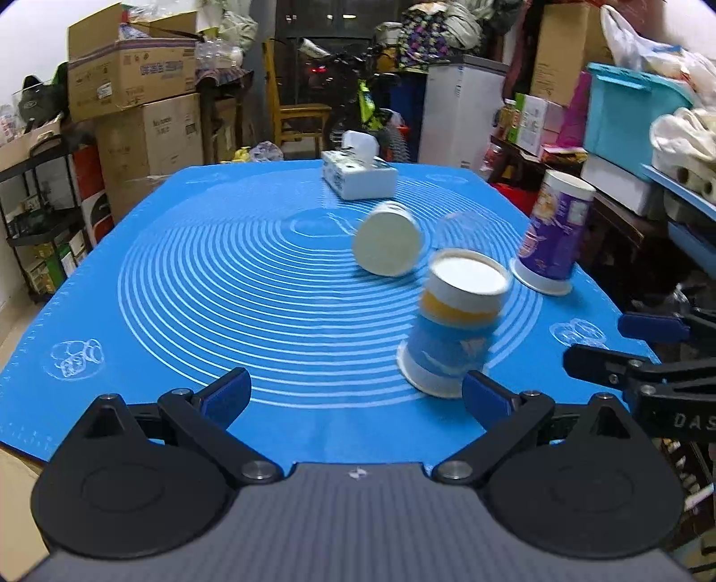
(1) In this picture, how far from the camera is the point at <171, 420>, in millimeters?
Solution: 77 millimeters
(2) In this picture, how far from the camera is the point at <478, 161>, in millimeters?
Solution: 1478 millimeters
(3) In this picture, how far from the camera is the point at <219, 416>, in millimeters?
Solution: 106 millimeters
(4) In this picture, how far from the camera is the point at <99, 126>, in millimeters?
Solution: 759 millimeters
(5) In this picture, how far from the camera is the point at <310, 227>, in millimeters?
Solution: 417 millimeters
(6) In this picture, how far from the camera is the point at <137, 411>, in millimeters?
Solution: 82 millimeters
